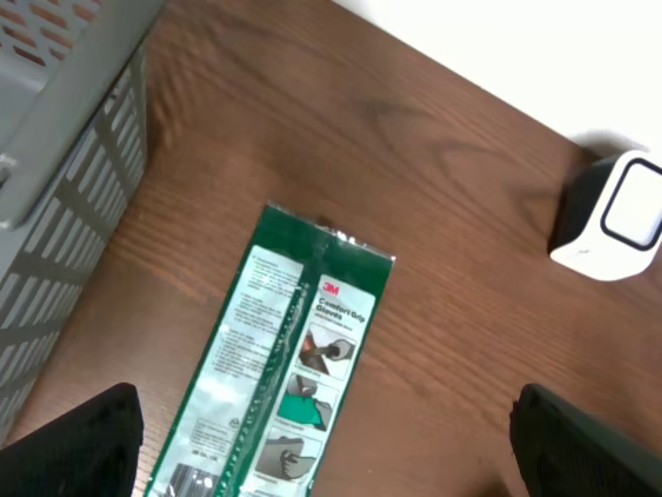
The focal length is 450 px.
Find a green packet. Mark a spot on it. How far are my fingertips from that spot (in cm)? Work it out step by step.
Where the fingertips would meet: at (321, 408), depth ≈ 9.5 cm
Green packet: at (262, 402), depth ≈ 39.5 cm
Ahead = object depth - fingertip depth = 39.5 - 9.5 = 30.0 cm
Right of the fingertips ≈ -5.5 cm
Down from the fingertips ≈ 10.1 cm
Total distance = sqrt(ahead^2 + right^2 + down^2) = sqrt(30.0^2 + (-5.5)^2 + 10.1^2) = 32.1 cm
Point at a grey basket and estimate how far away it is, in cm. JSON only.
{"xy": [33, 135], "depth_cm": 13.9}
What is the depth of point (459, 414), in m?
0.45
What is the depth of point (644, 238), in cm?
46.4
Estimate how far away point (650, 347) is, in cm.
52.8
